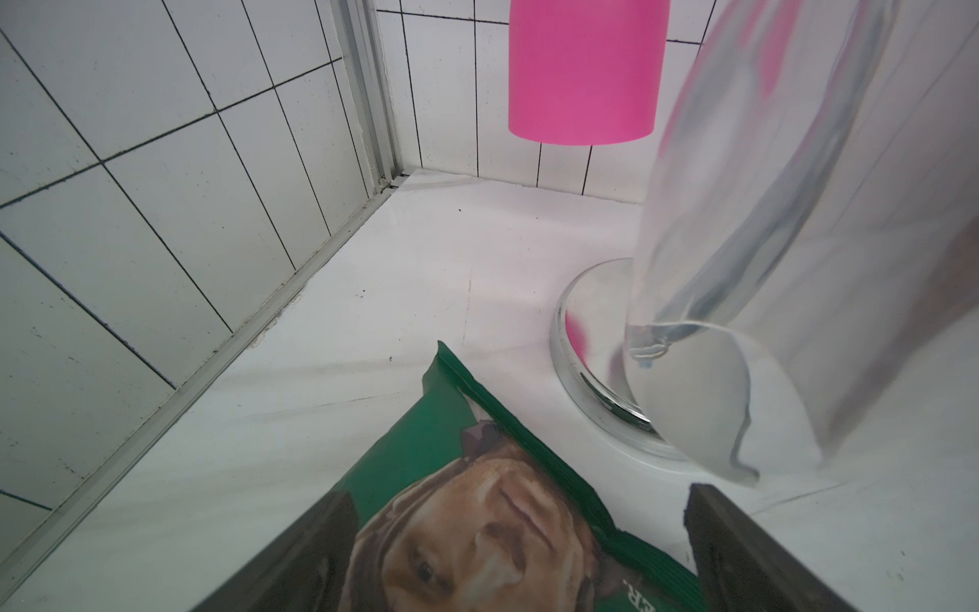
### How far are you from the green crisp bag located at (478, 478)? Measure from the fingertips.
3.8 cm

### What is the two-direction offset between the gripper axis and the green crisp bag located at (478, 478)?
1.0 cm to the left, 2.6 cm down

